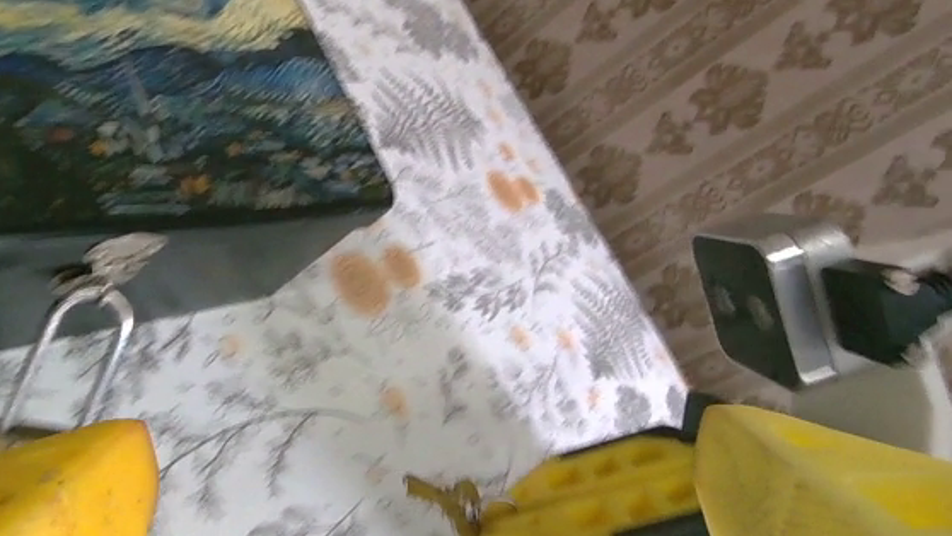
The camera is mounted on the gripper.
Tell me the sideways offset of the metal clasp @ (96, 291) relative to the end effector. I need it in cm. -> Left: 9.4 cm
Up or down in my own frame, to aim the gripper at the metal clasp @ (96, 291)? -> Down
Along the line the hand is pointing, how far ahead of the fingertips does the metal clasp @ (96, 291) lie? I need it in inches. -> 3.7 in
